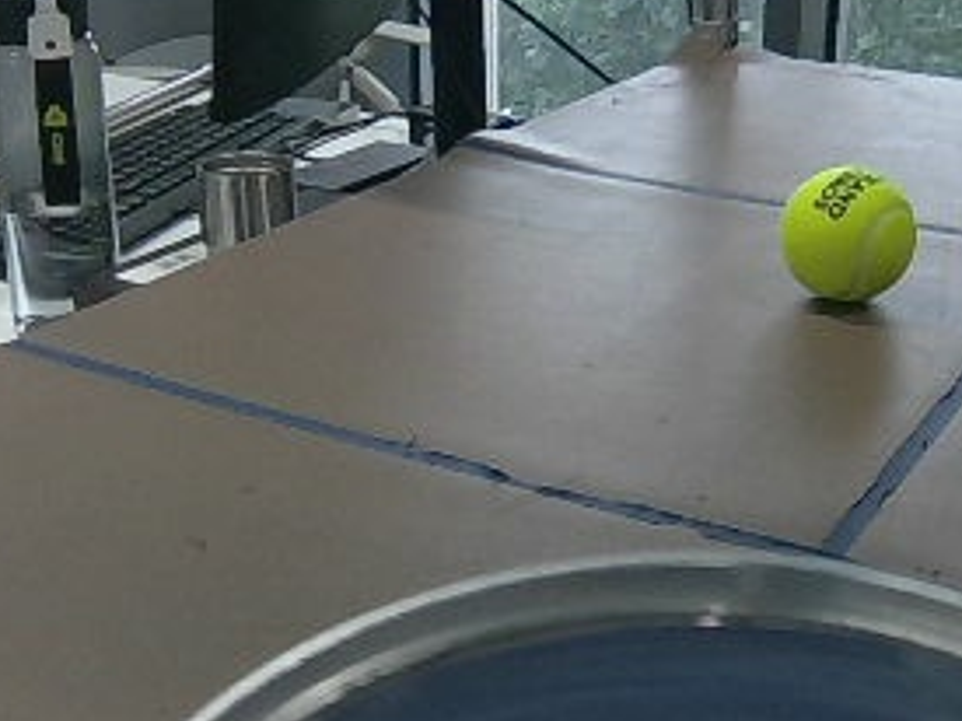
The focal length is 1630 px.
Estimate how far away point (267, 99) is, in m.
1.038
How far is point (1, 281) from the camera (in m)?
1.119
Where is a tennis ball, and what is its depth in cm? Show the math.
Pixel: (844, 222)
Edge pixels: (781, 232), (914, 232)
Size in pixels = 914 - 781 = 133 px
Actual size: about 6.4 cm
Depth = focal length * actual size / size in pixels = 1630 * 6.4 / 133 = 78.4 cm
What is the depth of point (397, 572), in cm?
56.4
